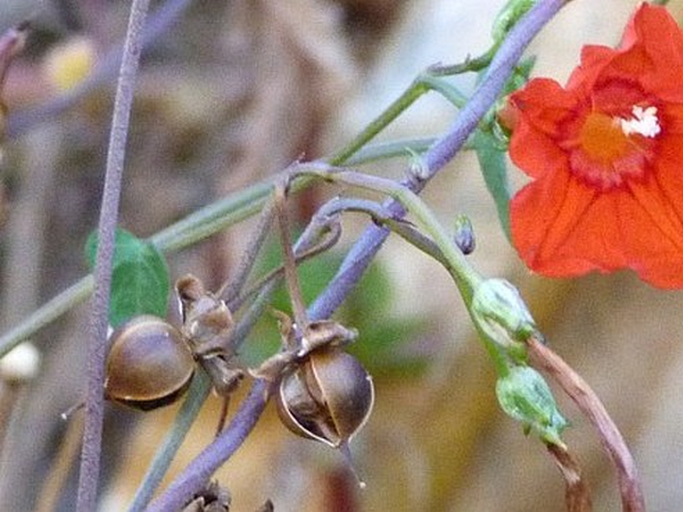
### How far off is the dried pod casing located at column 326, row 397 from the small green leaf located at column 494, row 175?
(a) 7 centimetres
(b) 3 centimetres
(b)

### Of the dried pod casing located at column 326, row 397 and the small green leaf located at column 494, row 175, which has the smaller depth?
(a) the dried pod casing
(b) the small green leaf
(a)

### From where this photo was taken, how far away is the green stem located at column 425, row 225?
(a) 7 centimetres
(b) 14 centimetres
(b)

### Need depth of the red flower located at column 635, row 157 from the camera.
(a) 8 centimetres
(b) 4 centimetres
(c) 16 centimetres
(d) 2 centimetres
(c)

